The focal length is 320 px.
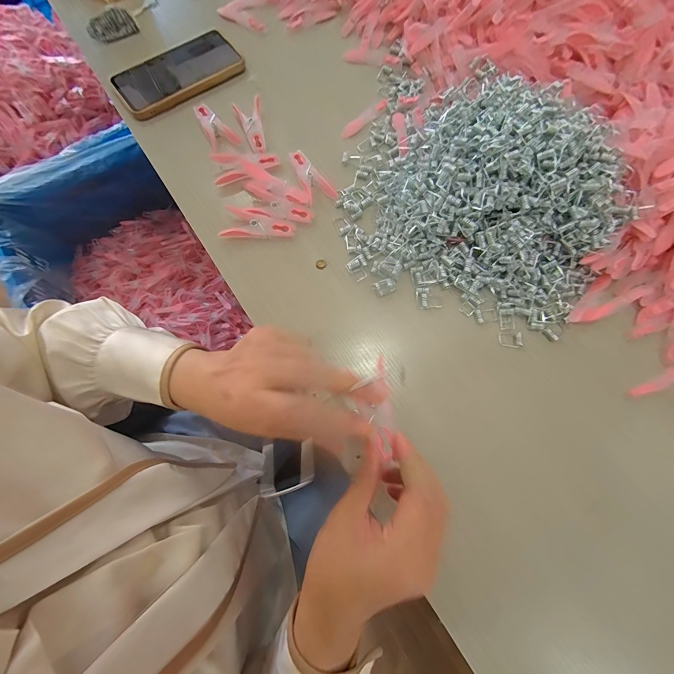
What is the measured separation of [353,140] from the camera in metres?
0.39

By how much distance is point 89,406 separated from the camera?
290mm

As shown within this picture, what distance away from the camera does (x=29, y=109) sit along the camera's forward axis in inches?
30.79

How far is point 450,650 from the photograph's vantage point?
2.721ft

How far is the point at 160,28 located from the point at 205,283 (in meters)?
0.51

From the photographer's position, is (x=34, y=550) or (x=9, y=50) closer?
(x=34, y=550)

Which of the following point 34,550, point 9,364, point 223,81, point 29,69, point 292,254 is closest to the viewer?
point 34,550

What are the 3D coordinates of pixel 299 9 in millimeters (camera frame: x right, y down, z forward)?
(-52, -447, 439)

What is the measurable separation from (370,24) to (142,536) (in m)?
0.62

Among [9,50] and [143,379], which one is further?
[9,50]

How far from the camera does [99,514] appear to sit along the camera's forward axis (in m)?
0.19

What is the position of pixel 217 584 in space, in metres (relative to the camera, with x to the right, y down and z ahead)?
(-0.083, 0.173, 0.224)

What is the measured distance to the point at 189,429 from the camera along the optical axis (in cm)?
45.7

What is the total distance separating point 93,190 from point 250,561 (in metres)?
0.94

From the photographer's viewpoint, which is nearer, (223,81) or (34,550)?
(34,550)

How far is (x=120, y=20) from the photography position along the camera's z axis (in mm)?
410

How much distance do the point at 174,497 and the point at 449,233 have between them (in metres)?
0.35

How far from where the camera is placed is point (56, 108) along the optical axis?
2.634ft

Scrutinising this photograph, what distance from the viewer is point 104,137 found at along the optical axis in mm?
773

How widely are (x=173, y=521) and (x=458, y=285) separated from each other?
1.073 ft

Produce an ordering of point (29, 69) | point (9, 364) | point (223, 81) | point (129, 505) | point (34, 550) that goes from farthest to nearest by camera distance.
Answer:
point (29, 69) → point (223, 81) → point (9, 364) → point (129, 505) → point (34, 550)

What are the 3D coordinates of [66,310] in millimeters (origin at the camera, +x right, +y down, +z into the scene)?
(-249, -25, 296)

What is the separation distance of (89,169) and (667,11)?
1055 mm
